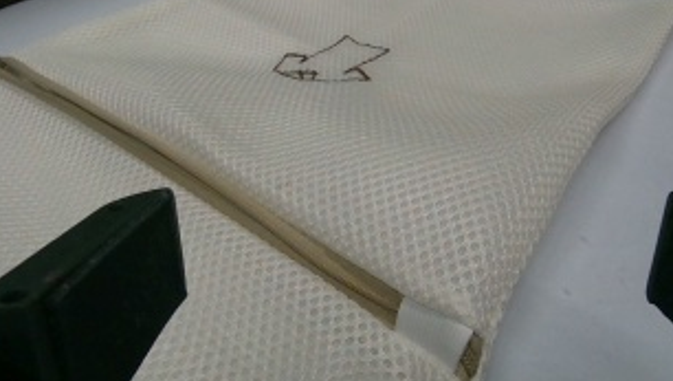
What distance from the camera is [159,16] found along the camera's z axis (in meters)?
0.329

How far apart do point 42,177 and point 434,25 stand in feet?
0.765

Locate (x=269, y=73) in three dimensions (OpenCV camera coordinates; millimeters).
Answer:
(-36, -64, 264)

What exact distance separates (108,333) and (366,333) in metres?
0.088

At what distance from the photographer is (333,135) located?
20.1 centimetres

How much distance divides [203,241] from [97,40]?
0.191 m

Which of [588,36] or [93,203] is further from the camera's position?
[588,36]

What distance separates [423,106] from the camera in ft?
0.758

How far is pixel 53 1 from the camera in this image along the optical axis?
0.369m

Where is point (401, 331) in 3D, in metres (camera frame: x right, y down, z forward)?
(0.020, 0.042, 0.144)

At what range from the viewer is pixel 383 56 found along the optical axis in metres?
0.277

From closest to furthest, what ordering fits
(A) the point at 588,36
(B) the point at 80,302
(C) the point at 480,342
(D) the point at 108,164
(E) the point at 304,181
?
(B) the point at 80,302 → (C) the point at 480,342 → (E) the point at 304,181 → (D) the point at 108,164 → (A) the point at 588,36

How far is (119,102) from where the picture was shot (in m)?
0.230

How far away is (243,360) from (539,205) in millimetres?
112

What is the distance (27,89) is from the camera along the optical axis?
25.8 centimetres

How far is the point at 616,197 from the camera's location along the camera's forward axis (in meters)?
0.194

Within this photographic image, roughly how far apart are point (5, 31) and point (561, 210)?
0.365m

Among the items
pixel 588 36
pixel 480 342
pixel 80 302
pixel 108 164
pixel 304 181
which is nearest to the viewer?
pixel 80 302

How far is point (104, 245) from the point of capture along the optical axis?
0.073 metres

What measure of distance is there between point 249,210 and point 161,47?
0.167 metres

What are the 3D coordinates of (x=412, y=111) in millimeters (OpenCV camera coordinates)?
(36, -38, 226)

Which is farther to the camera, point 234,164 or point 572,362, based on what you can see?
point 234,164

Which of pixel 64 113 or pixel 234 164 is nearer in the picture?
pixel 234 164
